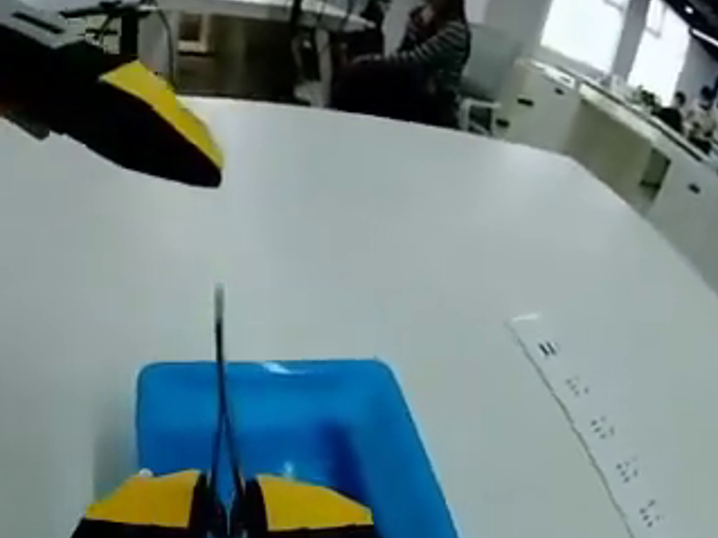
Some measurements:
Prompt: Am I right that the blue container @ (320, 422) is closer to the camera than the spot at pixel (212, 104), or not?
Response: Yes.

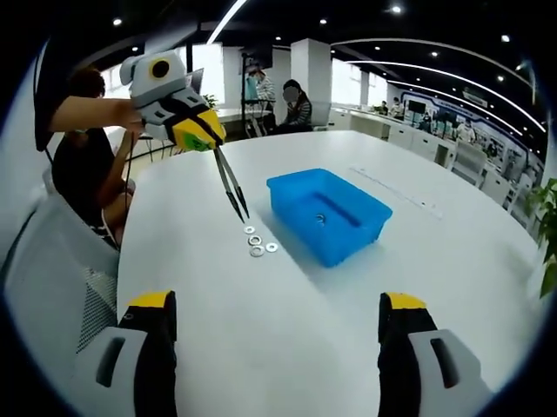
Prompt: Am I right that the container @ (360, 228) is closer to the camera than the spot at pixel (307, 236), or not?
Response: Yes.

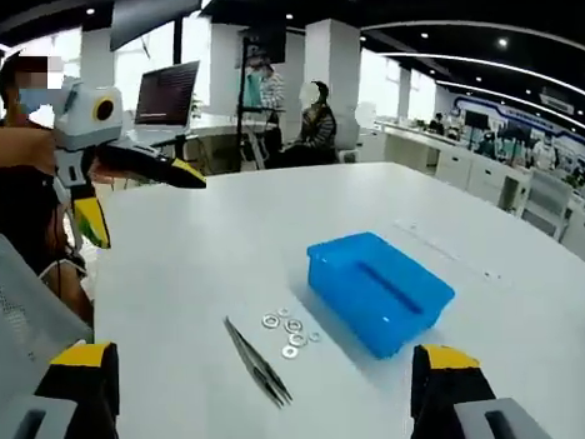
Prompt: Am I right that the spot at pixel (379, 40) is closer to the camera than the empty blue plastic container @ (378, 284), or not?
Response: No.

